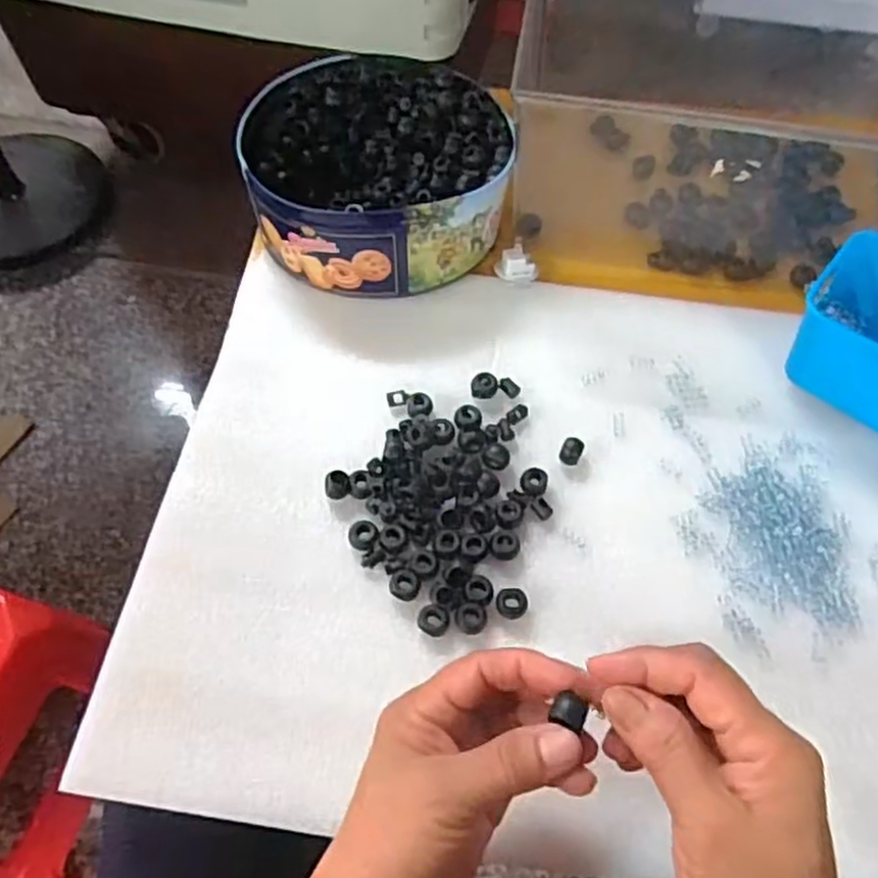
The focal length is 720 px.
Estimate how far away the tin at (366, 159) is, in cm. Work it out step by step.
Endpoints: (235, 152), (516, 152)
Actual size ≈ 21.1 cm
Apparent size = 516 - 235 = 281 px
Distance from the camera = focal length * actual size / apparent size = 720 * 21.1 / 281 = 54.1 cm
